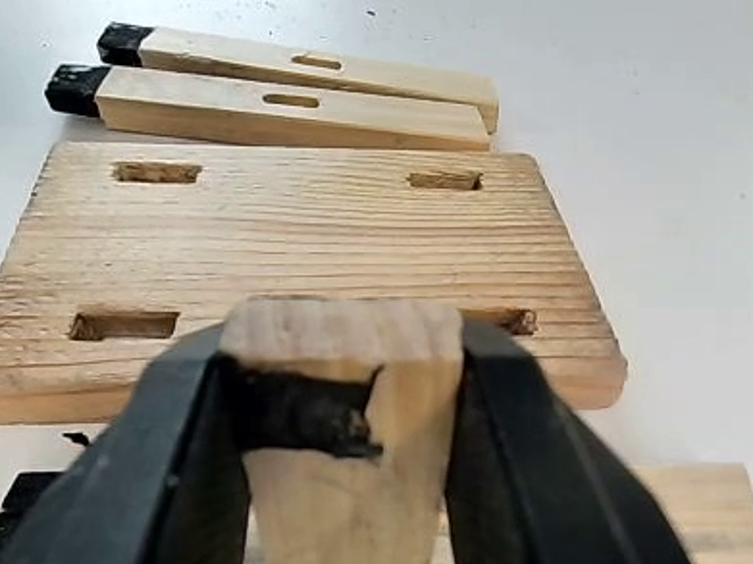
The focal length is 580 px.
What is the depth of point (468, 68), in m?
0.393
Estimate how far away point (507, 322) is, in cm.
23.0
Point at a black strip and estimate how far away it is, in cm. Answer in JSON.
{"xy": [72, 89], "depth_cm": 30.7}
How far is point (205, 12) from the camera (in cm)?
41.0
